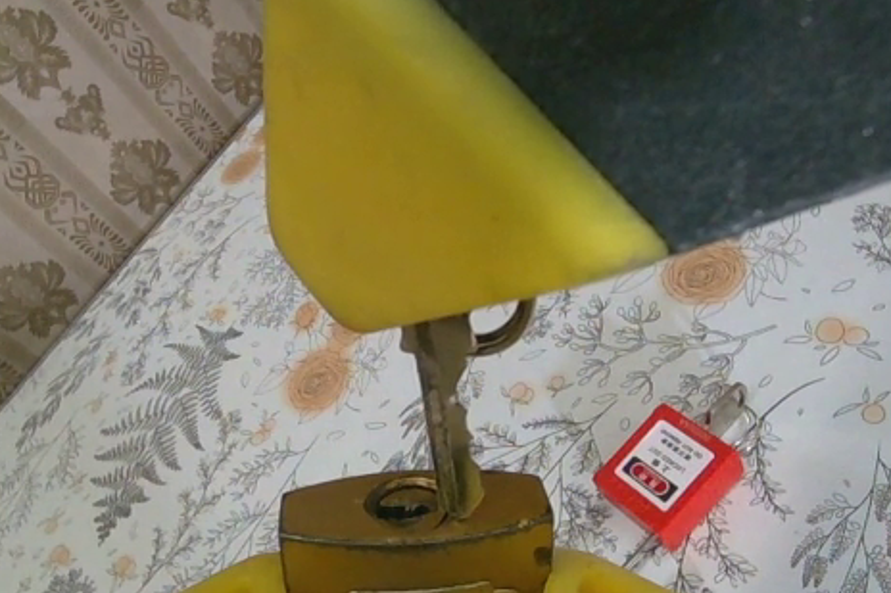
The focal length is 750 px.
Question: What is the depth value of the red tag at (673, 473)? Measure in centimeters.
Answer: 29 cm.

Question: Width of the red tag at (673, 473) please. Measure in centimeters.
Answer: 4 cm.

